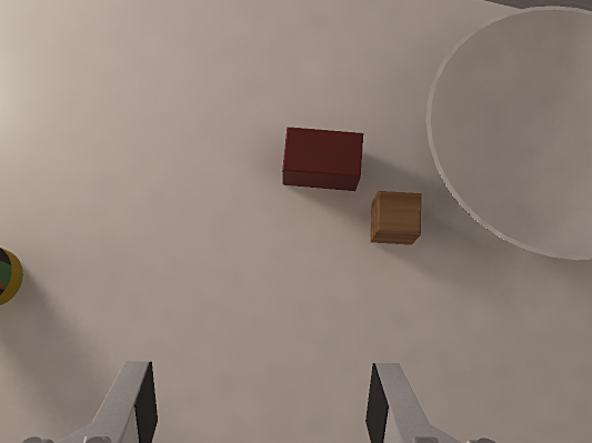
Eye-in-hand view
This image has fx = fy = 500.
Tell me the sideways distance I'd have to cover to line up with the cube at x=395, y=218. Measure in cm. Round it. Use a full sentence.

In the left-right direction, the cube at x=395, y=218 is displaced from the claw by 9 centimeters right.

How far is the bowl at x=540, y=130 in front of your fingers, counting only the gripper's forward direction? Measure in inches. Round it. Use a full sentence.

The gripper's remaining advance to be level with the bowl at x=540, y=130 is 9 inches.

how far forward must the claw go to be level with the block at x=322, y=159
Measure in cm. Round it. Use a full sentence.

The approach depth from the fingertips to the block at x=322, y=159 is about 21 centimeters.

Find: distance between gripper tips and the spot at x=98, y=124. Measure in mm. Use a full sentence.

Measured from the fingertips, the spot at x=98, y=124 is 292 millimeters away.

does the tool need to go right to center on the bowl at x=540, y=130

Yes.

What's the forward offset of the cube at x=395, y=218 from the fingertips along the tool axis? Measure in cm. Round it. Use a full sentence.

The forward distance from the fingertips along the gripper's axis to the cube at x=395, y=218 is 18 centimeters.

